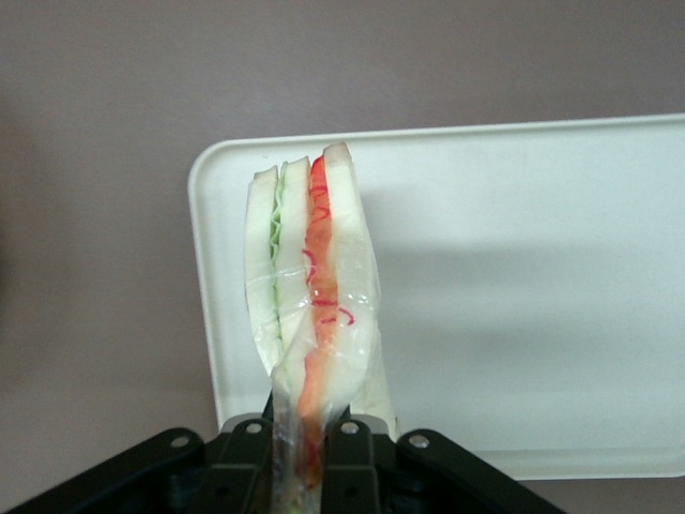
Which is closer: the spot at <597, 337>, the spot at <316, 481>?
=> the spot at <316, 481>
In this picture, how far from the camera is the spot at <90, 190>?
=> Its depth is about 30.2 cm.
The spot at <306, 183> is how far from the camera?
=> The depth is 17.5 cm.
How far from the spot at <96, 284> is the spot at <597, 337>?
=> That's roughly 38.1 cm.
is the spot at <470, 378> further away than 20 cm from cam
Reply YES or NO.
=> YES
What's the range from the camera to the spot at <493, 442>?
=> Roughly 32.7 cm.
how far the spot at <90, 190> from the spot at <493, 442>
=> 36.3 cm
